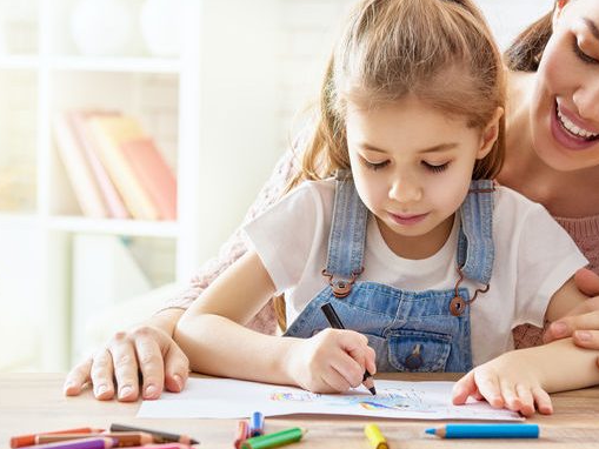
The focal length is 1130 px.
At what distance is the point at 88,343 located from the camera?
317cm

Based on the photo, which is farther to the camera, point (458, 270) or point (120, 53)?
point (120, 53)

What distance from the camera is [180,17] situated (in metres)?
3.36

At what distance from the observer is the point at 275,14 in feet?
11.5

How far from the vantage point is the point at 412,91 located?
1424 millimetres

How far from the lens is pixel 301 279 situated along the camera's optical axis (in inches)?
62.5

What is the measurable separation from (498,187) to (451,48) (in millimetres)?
258

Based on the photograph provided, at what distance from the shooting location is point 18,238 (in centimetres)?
351

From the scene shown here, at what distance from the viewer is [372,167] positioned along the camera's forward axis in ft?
4.83

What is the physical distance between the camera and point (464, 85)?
1.45 m

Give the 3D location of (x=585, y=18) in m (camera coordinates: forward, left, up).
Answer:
(1.58, -0.40, 0.29)

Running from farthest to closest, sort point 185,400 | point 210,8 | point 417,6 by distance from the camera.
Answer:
point 210,8 → point 417,6 → point 185,400

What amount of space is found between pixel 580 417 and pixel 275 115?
8.03 feet

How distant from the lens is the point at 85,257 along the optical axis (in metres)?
3.50

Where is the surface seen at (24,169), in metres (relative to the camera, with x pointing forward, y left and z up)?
(3.62, 0.88, 0.17)

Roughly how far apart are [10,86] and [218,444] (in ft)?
9.33

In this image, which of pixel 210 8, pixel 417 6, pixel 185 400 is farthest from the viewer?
pixel 210 8

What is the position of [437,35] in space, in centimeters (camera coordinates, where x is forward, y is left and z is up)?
(147, -18, 25)

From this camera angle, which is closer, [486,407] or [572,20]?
[486,407]

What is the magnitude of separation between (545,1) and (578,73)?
5.83 feet

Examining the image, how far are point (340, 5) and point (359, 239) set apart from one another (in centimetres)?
201

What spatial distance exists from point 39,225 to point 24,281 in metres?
0.19

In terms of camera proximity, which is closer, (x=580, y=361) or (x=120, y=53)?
(x=580, y=361)
